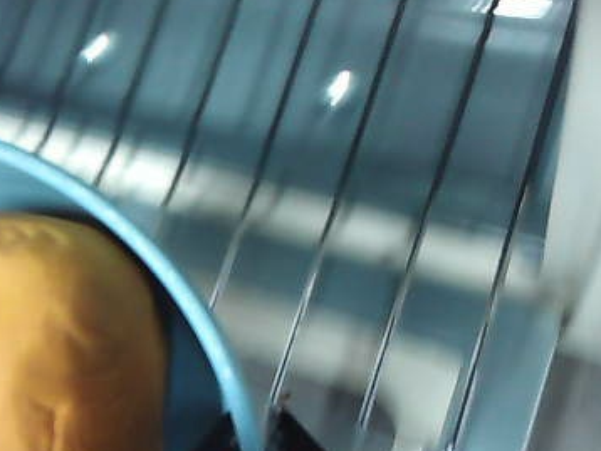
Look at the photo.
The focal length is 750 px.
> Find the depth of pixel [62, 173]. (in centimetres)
10.8 cm
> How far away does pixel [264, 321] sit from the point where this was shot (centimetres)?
27.1 cm
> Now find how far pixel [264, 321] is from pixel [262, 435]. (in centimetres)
15.5 cm
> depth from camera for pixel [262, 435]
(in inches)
4.5 in
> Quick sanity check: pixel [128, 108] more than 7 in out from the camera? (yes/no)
Yes
